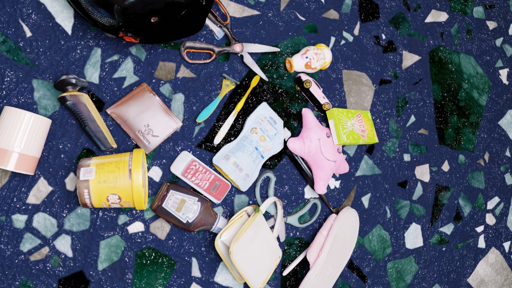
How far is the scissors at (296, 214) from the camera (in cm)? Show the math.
Edges: (267, 170), (303, 227)
Physical size across the view: about 16.0 cm
Apparent size = sqrt((303 - 267)^2 + (227 - 170)^2) = 67 px
Focal length: about 370 px
Distance = focal length * physical size / apparent size = 370 * 16.0 / 67 = 88.4 cm
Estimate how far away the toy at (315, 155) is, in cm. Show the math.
Edges: (302, 109), (343, 173)
Physical size across the view: about 18.2 cm
Apparent size = sqrt((343 - 302)^2 + (173 - 109)^2) = 76 px
Distance = focal length * physical size / apparent size = 370 * 18.2 / 76 = 88.6 cm
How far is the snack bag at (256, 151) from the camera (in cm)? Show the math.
Edges: (279, 117), (226, 178)
Physical size across the view: about 18.5 cm
Apparent size = sqrt((279 - 226)^2 + (178 - 117)^2) = 81 px
Distance = focal length * physical size / apparent size = 370 * 18.5 / 81 = 84.5 cm
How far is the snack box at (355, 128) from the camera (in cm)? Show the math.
Edges: (329, 126), (374, 126)
Physical size across the view: about 10.9 cm
Apparent size = 374 - 329 = 45 px
Distance = focal length * physical size / apparent size = 370 * 10.9 / 45 = 89.6 cm
